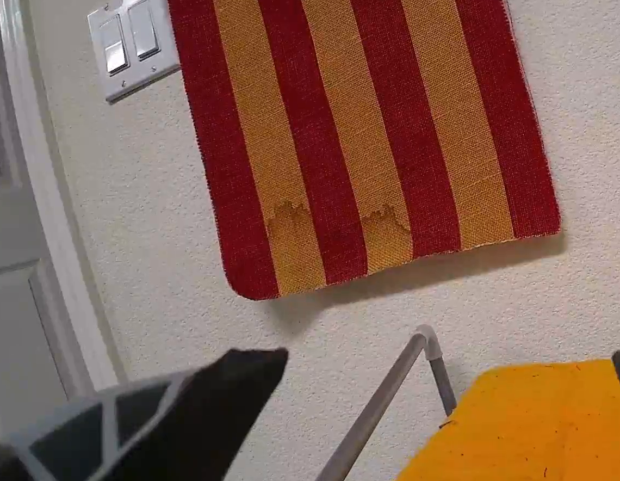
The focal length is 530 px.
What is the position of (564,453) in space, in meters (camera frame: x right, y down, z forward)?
(0.122, 0.108, 0.239)

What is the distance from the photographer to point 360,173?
52.5 centimetres

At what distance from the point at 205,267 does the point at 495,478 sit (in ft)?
1.459

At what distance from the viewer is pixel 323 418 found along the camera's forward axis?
58.4cm

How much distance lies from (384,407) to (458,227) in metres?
0.199

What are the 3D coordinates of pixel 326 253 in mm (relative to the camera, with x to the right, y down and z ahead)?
(13, 14, 542)

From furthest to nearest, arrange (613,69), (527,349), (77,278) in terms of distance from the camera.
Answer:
1. (77,278)
2. (527,349)
3. (613,69)

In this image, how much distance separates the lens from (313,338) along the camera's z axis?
1.891 feet

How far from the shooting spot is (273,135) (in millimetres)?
555

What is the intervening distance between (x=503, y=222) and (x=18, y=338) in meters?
1.257

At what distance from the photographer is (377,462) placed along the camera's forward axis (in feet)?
1.849

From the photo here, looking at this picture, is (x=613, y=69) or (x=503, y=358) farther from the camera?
(x=503, y=358)

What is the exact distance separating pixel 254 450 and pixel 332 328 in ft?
0.597

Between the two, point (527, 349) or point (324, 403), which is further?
point (324, 403)

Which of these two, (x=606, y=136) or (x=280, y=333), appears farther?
(x=280, y=333)

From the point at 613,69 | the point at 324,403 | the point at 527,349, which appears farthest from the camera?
the point at 324,403

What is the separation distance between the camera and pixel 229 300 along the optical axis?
0.615m

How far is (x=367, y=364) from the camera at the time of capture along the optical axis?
55.3cm

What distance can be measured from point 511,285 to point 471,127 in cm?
15.6

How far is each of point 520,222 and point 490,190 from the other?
0.134ft

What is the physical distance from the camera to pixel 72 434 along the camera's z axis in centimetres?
7.7

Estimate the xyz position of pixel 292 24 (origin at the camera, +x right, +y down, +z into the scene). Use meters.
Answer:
(-0.023, -0.216, 0.533)

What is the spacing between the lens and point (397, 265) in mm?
525
